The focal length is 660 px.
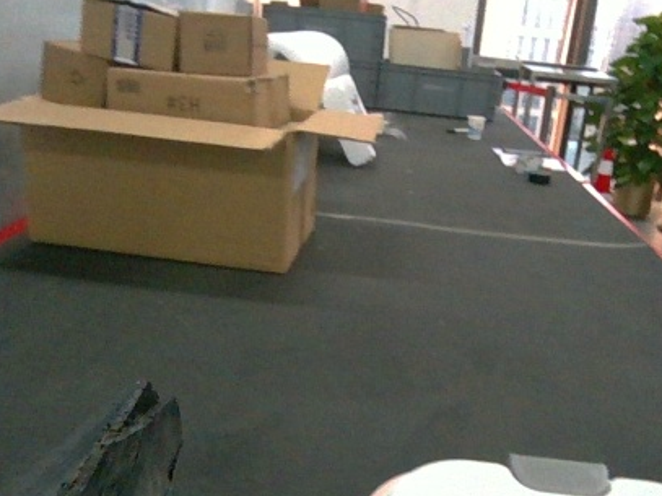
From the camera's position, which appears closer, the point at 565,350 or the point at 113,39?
the point at 565,350

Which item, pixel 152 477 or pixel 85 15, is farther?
pixel 85 15

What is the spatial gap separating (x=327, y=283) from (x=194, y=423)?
1.465ft

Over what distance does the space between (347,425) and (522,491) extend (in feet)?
1.159

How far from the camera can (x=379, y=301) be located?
105.7 cm

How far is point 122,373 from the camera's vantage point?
2.676 ft

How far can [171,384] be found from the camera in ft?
2.602

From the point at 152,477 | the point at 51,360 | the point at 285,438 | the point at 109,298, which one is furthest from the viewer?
the point at 109,298

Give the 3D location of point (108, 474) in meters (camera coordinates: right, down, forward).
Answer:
(-0.027, 0.028, 0.082)

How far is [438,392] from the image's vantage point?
2.665 feet

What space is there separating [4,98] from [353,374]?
2.811 feet

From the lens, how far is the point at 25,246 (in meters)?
1.179

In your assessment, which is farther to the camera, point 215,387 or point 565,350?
point 565,350

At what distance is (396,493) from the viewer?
1.303 feet

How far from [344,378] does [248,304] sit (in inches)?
9.68

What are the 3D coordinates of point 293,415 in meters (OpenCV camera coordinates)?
(-0.042, 0.193, 0.752)

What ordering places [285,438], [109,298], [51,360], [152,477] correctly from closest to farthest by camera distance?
[152,477], [285,438], [51,360], [109,298]

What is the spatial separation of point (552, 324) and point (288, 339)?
42.2 cm

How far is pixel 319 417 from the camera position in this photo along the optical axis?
0.751 metres

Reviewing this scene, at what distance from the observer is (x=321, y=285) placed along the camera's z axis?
1.100m

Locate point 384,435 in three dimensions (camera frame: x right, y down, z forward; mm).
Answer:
(60, 210, 723)

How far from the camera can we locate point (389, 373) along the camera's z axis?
2.786 feet

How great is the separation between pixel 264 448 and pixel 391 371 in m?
0.226
